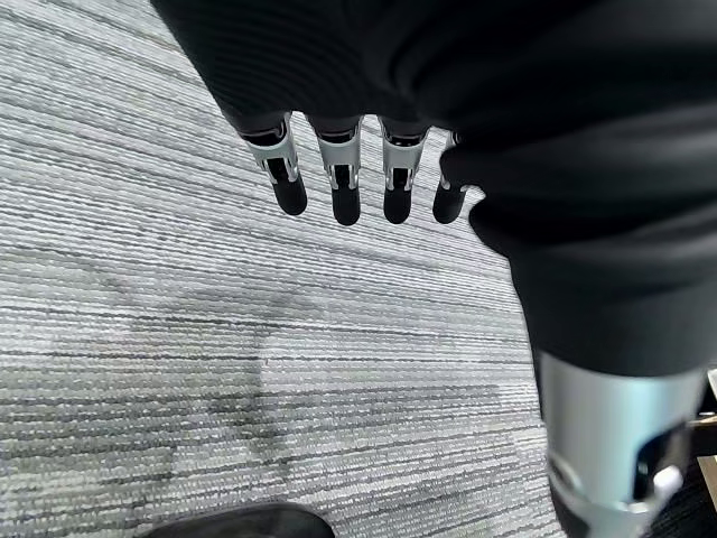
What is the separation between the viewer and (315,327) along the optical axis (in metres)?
0.316

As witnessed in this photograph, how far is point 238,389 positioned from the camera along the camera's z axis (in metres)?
0.262

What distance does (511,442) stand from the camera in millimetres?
394

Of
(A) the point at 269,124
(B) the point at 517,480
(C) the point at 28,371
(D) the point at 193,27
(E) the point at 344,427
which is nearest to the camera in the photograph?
(D) the point at 193,27

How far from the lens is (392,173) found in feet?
0.528

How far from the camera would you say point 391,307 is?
14.71 inches

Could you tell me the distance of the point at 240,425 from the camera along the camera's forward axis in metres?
0.254

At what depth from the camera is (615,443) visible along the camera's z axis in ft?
0.223

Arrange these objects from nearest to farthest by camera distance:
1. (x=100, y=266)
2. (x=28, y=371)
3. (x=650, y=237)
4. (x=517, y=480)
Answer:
(x=650, y=237), (x=28, y=371), (x=100, y=266), (x=517, y=480)

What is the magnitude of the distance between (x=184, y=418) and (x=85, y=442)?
53 millimetres

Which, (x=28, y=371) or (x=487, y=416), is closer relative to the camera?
(x=28, y=371)

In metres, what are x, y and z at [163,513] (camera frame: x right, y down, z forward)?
(-0.124, 0.137, 0.214)

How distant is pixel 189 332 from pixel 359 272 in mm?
171

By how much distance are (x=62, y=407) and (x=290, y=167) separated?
0.201 metres

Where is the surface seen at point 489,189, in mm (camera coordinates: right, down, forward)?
(22, -17, 62)

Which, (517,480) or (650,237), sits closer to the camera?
(650,237)

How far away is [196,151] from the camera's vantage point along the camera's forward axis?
32.0 centimetres

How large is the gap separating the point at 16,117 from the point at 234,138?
0.159 m

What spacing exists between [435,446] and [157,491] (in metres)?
0.231

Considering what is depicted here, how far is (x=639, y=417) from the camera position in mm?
63

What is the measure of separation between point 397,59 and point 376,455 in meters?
0.302

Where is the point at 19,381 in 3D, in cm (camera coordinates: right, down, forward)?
(-20.0, 5.3, 20.1)

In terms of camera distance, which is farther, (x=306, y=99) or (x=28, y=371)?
(x=28, y=371)
